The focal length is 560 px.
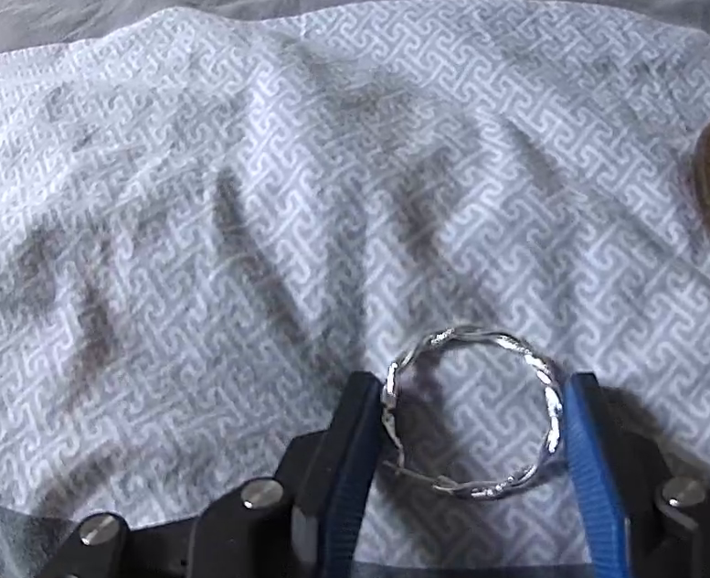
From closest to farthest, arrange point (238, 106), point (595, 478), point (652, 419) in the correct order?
point (595, 478), point (652, 419), point (238, 106)

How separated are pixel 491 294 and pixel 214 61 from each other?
12.0cm

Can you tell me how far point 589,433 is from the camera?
0.299 ft

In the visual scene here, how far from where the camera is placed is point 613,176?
0.140 m

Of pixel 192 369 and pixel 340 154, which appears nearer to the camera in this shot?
pixel 192 369

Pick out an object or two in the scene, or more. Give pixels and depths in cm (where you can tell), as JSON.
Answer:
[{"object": "twisted silver bangle", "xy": [472, 416]}, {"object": "wrinkled grey patterned duvet", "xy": [207, 193], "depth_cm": 14.3}]

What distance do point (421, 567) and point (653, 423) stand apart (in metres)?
0.056

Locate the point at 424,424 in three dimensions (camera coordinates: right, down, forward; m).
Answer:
(0.013, 0.027, 0.111)

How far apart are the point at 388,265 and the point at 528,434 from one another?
4.9 cm

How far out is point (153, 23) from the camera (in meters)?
0.192

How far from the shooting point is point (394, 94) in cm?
16.1

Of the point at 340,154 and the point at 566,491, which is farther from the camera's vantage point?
the point at 340,154

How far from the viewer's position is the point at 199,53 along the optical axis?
17.6cm

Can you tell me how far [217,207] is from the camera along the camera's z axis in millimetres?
141

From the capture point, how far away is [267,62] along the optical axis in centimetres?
16.8

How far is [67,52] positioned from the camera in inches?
7.74

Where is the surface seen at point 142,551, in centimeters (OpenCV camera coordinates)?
(-3.5, 4.1, 7.6)

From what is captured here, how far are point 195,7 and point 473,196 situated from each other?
14.8 centimetres
